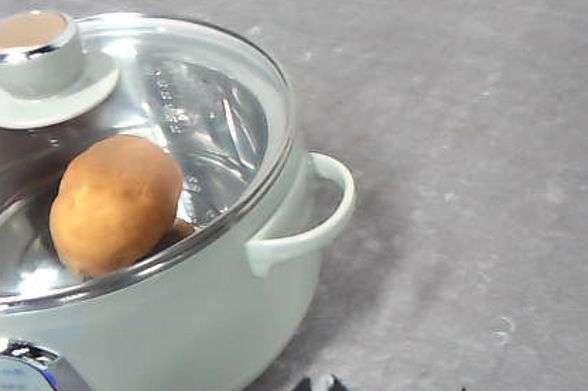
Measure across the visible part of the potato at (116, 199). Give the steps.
Actual size ≈ 8.5 cm
Opposite edges: (60, 256), (163, 153)
Apparent size = √((163 - 60)² + (256 - 153)²) = 146 px
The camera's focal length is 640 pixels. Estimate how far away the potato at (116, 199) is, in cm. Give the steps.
Distance = focal length · actual size / apparent size = 640 · 8.5 / 146 = 37.3 cm
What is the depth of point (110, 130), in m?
0.411
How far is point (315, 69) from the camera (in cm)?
61.3
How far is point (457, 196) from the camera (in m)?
0.478
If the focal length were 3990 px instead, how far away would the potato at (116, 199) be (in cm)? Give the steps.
Distance = focal length · actual size / apparent size = 3990 · 8.5 / 146 = 232.3 cm
